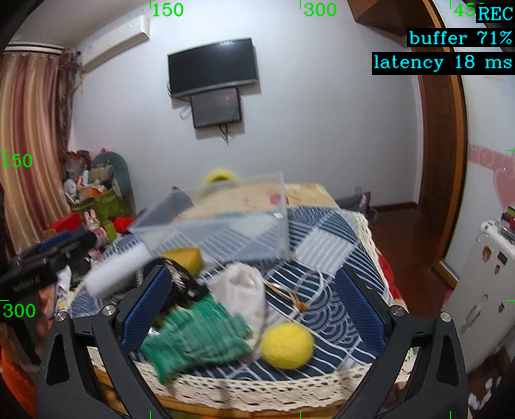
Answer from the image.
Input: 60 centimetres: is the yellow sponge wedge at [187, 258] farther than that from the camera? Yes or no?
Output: No.
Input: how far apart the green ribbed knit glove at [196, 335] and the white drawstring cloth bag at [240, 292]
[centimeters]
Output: 7.6
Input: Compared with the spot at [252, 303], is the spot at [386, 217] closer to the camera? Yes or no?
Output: No.
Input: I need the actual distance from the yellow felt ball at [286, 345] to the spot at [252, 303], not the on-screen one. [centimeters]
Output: 6.3
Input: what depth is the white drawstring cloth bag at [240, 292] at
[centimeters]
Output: 21.5
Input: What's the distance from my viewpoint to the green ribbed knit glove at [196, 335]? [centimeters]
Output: 15.2
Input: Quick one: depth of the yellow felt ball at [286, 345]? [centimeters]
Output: 14.0
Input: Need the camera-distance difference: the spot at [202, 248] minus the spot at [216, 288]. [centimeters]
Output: 6.2
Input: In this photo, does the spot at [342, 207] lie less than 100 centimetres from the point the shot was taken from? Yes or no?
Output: No.
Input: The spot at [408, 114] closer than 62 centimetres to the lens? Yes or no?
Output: No.
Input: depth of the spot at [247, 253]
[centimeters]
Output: 27.9
